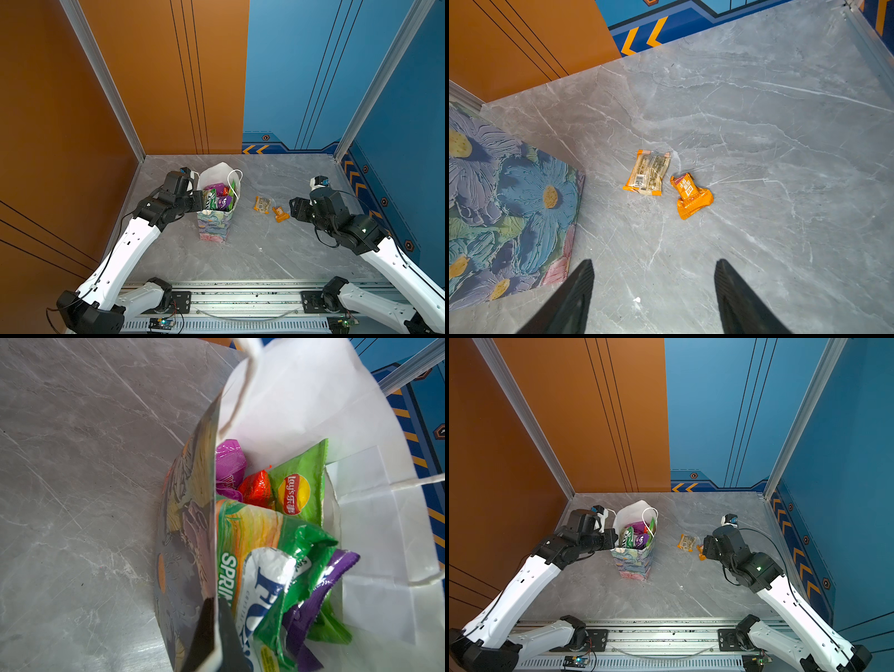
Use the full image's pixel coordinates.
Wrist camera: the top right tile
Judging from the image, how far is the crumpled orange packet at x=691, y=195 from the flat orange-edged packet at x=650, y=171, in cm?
9.2

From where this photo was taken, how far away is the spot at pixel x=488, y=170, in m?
0.200

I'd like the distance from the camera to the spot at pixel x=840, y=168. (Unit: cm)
33.4

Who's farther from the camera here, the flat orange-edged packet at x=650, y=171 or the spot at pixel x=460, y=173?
flat orange-edged packet at x=650, y=171

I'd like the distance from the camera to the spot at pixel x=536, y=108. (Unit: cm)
56.5

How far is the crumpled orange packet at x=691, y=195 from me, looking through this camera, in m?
0.349

